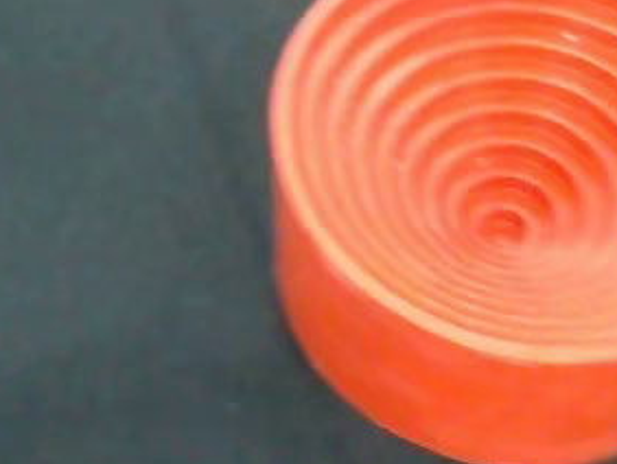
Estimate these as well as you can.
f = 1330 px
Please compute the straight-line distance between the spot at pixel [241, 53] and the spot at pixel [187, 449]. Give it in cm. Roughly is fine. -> 10
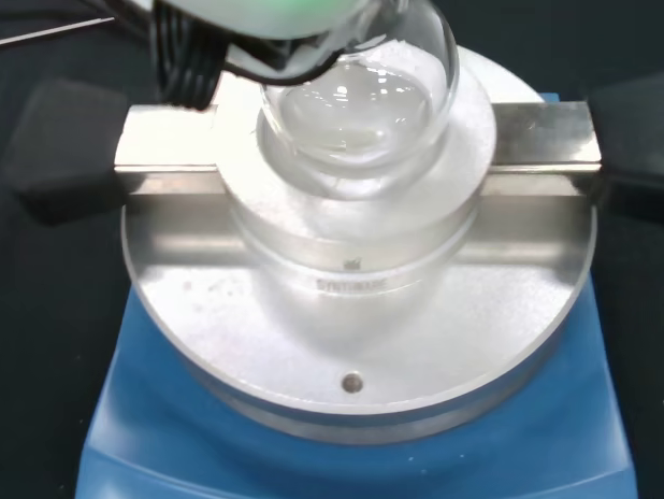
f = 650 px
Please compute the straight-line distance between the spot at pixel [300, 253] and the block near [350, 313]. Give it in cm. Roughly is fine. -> 2
